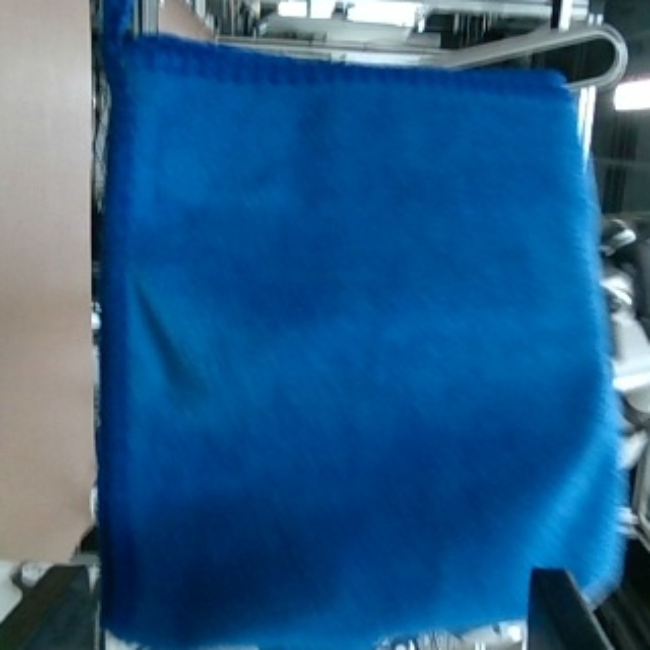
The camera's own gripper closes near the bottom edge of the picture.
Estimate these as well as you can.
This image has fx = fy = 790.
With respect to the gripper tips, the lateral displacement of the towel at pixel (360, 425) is 1 centimeter to the right.
